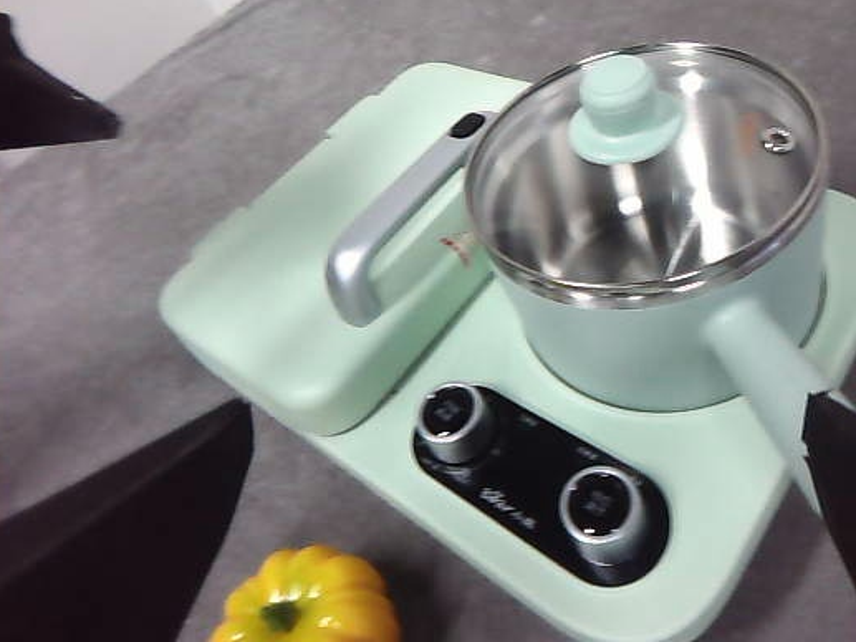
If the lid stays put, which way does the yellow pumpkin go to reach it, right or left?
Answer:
Right
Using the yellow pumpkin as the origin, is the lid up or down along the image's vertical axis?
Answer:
Up
